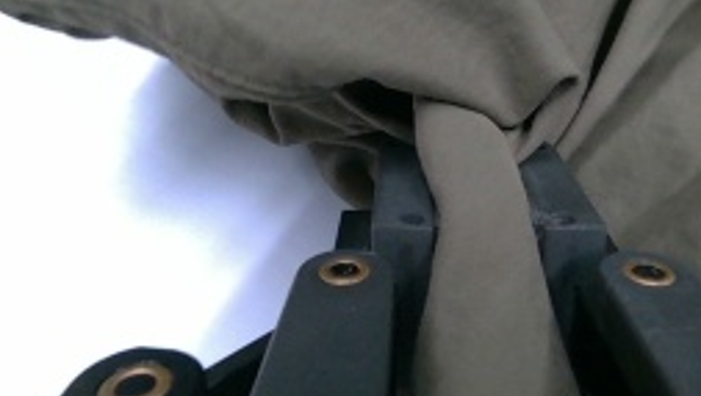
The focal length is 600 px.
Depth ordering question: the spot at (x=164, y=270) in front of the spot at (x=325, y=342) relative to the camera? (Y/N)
N

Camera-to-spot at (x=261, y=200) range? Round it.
approximately 14 cm

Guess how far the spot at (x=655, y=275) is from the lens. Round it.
approximately 7 cm

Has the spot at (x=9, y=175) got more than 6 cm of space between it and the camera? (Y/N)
Y

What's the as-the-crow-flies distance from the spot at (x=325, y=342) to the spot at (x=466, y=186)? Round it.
approximately 4 cm

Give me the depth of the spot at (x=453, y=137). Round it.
approximately 10 cm

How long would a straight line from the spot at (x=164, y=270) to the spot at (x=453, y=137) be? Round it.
approximately 7 cm

